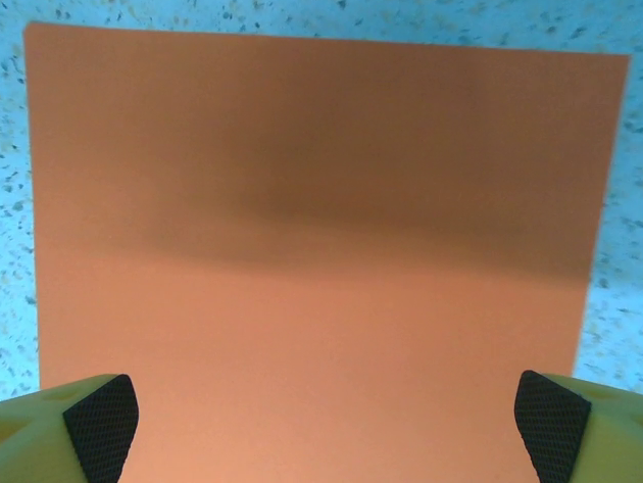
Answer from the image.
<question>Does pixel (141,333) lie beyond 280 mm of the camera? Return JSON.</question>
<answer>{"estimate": false}</answer>
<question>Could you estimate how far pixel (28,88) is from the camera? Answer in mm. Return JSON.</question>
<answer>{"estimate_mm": 137}</answer>
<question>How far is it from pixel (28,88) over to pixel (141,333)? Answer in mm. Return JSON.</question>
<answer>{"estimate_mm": 94}</answer>
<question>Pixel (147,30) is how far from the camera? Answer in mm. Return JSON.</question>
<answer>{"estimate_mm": 131}</answer>
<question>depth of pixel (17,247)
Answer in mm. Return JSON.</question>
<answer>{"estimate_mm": 145}</answer>
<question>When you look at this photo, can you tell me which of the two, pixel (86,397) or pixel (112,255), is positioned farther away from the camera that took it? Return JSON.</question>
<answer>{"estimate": "pixel (112,255)"}</answer>
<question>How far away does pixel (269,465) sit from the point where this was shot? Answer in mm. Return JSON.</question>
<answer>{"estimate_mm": 151}</answer>
